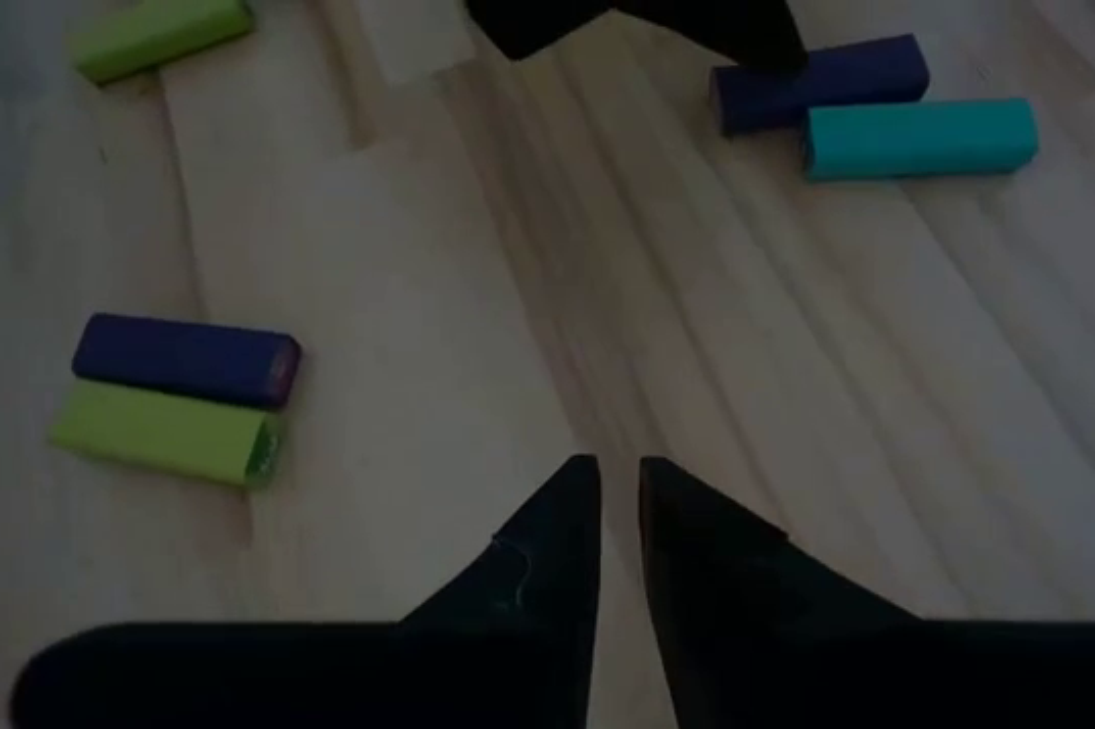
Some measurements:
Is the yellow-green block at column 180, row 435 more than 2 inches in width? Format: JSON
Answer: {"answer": false}
